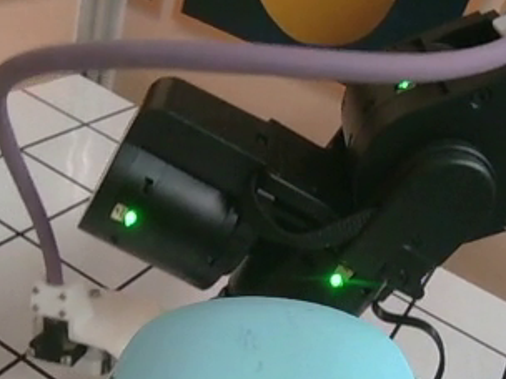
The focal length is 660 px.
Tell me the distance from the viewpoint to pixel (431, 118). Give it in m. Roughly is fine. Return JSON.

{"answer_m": 0.22}

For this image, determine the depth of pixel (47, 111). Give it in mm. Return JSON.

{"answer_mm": 739}

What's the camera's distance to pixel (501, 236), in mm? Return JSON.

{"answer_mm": 726}

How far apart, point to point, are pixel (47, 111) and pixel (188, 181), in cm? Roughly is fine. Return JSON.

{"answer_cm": 54}

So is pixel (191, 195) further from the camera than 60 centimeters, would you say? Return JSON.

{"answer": false}

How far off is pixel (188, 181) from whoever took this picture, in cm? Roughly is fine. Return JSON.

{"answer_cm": 25}

